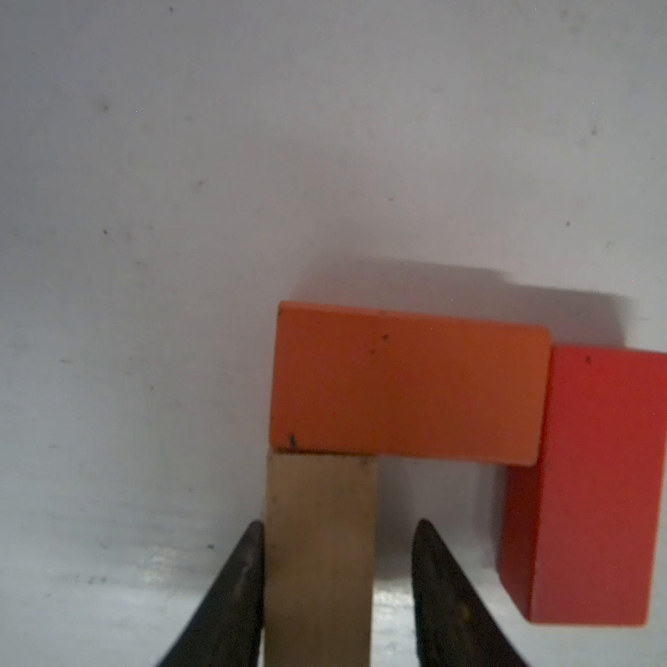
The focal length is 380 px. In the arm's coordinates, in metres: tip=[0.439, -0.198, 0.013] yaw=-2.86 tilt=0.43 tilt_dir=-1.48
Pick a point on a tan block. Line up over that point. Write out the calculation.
Tan block: at (318, 554)
Spot straight below the gripper: (338, 537)
Error right in the image ≈ -0.006 m
Error up in the image ≈ 0.005 m, after correcting for the viewing angle (in raw pixels, the point is below the landing spot)
Image right, in the arm's axes = (cos(yaw), sin(yaw)) = (cos(-2.86), sin(-2.86)) = (-0.961, -0.278)
Image up, in the arm's axes = (-sin(yaw), cos(yaw)) = (0.278, -0.961)
Move = error right × image right + error up × image up = -0.006 × (-0.961, -0.278) + 0.005 × (0.278, -0.961) = (0.007, -0.003) m
New position = tip + move = (0.439, -0.198) + (0.007, -0.003) = (0.446, -0.201) m
Length of the move = √(0.007² + (-0.003)²) = 0.008 m
Lined up before moving (within 0.02 m)? 0.008 < 0.02, so yes
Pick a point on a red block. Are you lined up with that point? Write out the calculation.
Red block: at (593, 489)
Spot straight below the gripper: (338, 537)
Error right in the image ≈ 0.054 m
Error up in the image ≈ 0.018 m
Image right, in the arm's axes = (cos(yaw), sin(yaw)) = (cos(-2.86), sin(-2.86)) = (-0.961, -0.278)
Image up, in the arm's axes = (-sin(yaw), cos(yaw)) = (0.278, -0.961)
Move = error right × image right + error up × image up = 0.054 × (-0.961, -0.278) + 0.018 × (0.278, -0.961) = (-0.047, -0.032) m
New position = tip + move = (0.439, -0.198) + (-0.047, -0.032) = (0.392, -0.230) m
Length of the move = √((-0.047)² + (-0.032)²) = 0.057 m
Lined up (within 0.02 m)? 0.057 ≥ 0.02, so no
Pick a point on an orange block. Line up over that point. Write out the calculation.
Orange block: at (408, 383)
Spot straight below the gripper: (338, 537)
Error right in the image ≈ 0.013 m
Error up in the image ≈ 0.040 m
Image right, in the arm's axes = (cos(yaw), sin(yaw)) = (cos(-2.86), sin(-2.86)) = (-0.961, -0.278)
Image up, in the arm's axes = (-sin(yaw), cos(yaw)) = (0.278, -0.961)
Move = error right × image right + error up × image up = 0.013 × (-0.961, -0.278) + 0.040 × (0.278, -0.961) = (-0.001, -0.042) m
New position = tip + move = (0.439, -0.198) + (-0.001, -0.042) = (0.438, -0.240) m
Length of the move = √((-0.001)² + (-0.042)²) = 0.042 m
Lined up before moving (within 0.02 m)? 0.042 ≥ 0.02, so no
